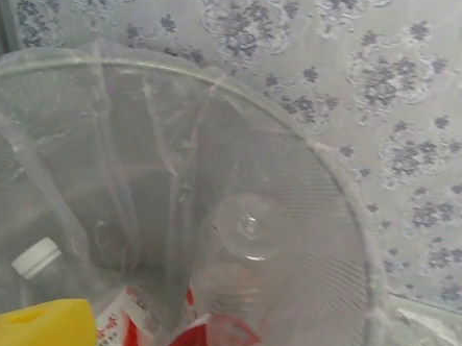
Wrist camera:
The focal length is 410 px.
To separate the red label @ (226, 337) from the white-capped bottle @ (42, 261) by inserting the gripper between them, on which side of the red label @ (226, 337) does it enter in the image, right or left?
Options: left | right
left
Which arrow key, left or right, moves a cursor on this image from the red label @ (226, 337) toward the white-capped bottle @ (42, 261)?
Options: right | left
left
